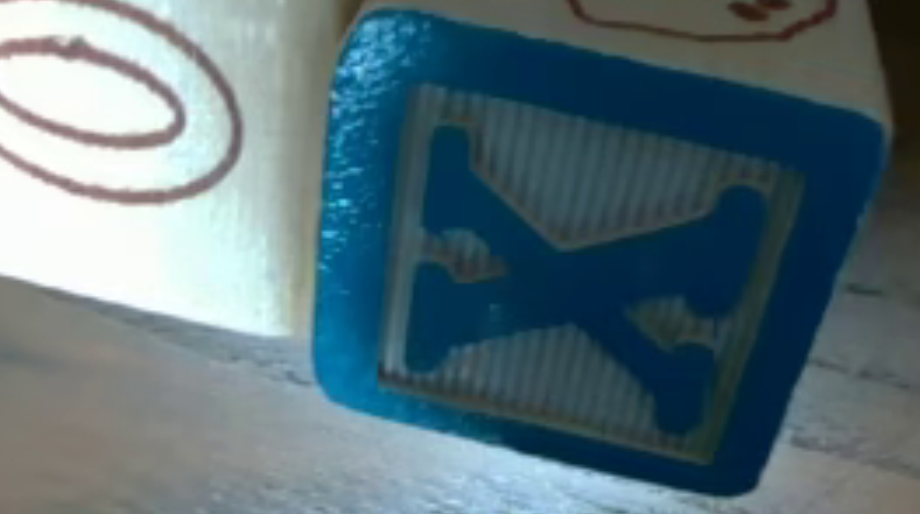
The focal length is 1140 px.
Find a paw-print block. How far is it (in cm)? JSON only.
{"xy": [610, 99], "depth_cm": 6.0}
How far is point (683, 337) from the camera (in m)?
0.066
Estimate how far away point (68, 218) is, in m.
0.069
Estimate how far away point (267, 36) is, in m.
0.062
